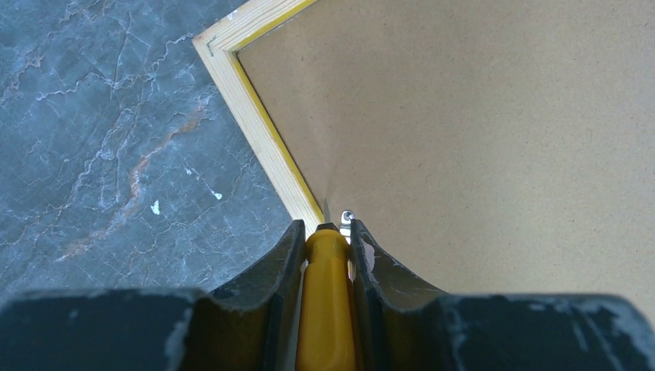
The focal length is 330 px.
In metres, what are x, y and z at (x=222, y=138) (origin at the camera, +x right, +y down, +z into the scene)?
(-0.070, -0.030, 0.212)

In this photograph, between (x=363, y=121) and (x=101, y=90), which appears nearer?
(x=363, y=121)

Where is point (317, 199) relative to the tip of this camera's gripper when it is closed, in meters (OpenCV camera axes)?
(-0.008, -0.011, 0.058)

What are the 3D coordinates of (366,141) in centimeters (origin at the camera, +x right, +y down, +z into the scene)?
(2.0, -2.6, 19.4)

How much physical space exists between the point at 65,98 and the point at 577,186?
31.9 cm

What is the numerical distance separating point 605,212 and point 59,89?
0.34 metres

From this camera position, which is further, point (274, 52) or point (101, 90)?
point (101, 90)

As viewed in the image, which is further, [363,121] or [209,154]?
[209,154]

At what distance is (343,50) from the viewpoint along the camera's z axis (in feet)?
0.60

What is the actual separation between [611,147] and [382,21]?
139 mm

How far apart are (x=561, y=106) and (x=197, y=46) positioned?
0.656 feet

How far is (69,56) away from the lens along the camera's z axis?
0.21 meters

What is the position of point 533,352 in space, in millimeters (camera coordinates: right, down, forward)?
(19, 15, 31)

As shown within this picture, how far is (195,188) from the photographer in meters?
0.22

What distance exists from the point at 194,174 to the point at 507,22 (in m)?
0.20

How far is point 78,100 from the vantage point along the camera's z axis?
0.711 ft

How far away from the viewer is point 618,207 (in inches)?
7.24

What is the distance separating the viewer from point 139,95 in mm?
211

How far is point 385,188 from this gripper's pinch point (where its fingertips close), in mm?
63

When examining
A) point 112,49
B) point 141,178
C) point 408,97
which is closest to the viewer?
point 408,97

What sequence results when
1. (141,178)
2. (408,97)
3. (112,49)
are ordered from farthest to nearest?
1. (141,178)
2. (112,49)
3. (408,97)

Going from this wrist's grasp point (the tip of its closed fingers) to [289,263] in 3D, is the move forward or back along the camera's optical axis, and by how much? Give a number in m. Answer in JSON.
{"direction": "back", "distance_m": 0.053}

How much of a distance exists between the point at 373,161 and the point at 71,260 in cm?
24.2

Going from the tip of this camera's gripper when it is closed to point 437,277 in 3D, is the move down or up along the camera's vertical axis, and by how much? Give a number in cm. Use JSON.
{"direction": "down", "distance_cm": 3.8}

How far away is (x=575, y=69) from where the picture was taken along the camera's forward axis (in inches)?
6.66

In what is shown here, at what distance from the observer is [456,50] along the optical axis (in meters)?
0.17

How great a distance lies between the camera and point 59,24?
0.20m
